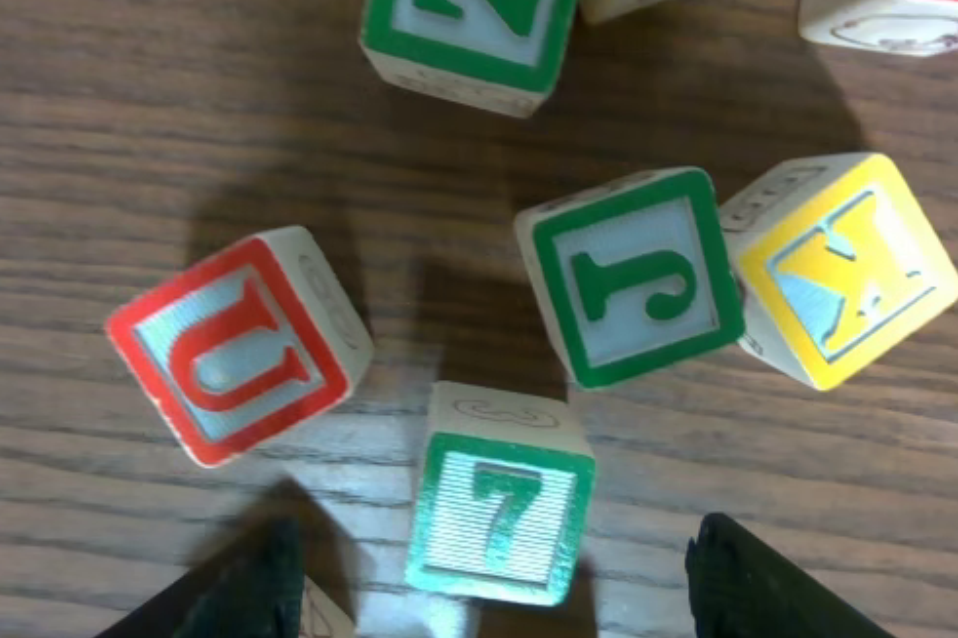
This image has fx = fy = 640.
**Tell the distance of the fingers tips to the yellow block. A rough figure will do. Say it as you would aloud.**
seven centimetres

